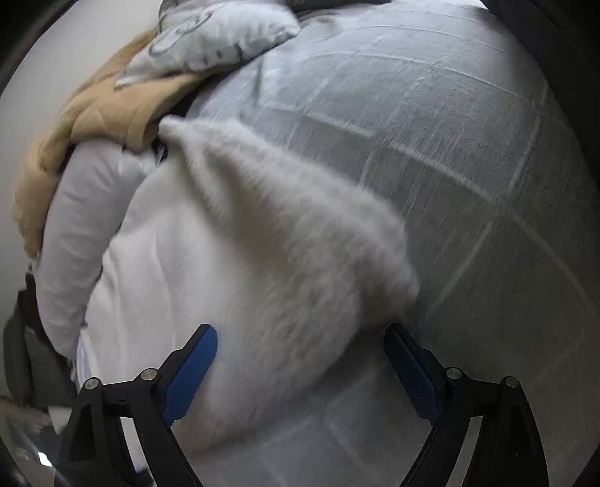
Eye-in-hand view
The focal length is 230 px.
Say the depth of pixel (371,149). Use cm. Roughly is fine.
Pixel (371,149) sits about 11 centimeters away.
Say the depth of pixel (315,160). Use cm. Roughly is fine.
Pixel (315,160) sits about 13 centimeters away.
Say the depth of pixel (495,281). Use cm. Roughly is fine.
Pixel (495,281) sits about 7 centimeters away.
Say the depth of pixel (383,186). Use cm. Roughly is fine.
Pixel (383,186) sits about 10 centimeters away.
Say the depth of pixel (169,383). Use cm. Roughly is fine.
Pixel (169,383) sits about 6 centimeters away.
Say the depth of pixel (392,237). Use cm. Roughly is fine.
Pixel (392,237) sits about 10 centimeters away.
